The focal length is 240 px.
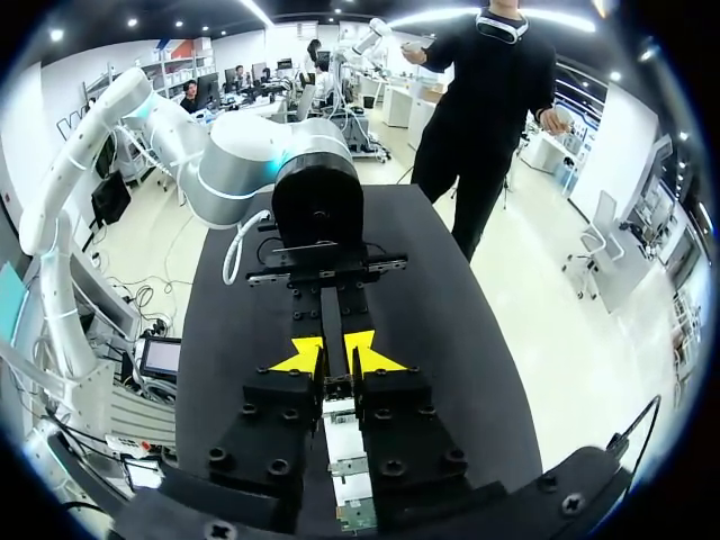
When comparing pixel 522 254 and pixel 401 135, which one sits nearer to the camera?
pixel 522 254

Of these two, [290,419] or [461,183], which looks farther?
[461,183]

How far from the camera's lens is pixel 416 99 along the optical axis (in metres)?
2.470

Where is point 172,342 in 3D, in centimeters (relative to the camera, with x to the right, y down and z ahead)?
(-72.5, 33.1, 75.4)

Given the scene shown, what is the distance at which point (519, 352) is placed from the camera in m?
1.129

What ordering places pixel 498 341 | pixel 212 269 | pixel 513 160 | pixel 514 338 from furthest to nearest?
pixel 513 160 > pixel 514 338 > pixel 212 269 > pixel 498 341

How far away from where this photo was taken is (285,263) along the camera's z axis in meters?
0.182

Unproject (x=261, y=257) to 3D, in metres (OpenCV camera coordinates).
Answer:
(-0.204, -0.014, 0.545)

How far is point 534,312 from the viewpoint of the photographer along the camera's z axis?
130.8cm

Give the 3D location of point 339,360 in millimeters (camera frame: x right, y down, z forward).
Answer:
(-14, 172, 395)

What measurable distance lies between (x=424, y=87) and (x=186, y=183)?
121.72 inches

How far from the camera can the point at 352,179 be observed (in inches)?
5.95

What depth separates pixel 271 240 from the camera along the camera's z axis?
22.55 inches

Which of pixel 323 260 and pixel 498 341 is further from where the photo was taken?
pixel 498 341

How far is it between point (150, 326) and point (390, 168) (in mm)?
2657

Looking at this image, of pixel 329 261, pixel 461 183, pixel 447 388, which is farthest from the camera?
pixel 461 183

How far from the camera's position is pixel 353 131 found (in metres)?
2.211

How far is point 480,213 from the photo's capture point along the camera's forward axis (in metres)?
0.998

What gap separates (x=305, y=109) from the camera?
1.966 m

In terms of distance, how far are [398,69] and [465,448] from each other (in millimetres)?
6101

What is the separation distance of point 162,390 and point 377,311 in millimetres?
916

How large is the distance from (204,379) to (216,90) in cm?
270.9

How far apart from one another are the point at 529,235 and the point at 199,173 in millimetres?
2558
